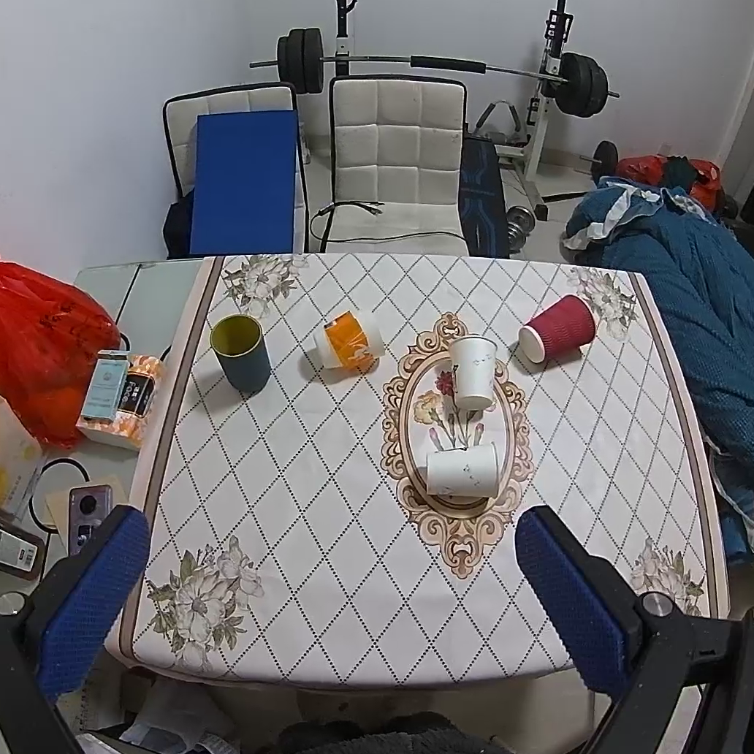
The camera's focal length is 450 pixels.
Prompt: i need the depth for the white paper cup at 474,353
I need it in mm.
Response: I'd say 596 mm.

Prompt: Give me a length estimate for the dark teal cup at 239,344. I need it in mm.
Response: About 114 mm, I think.

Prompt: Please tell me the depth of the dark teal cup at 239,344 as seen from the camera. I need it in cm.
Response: Around 61.2 cm.

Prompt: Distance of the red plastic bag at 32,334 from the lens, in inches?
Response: 21.4 in.

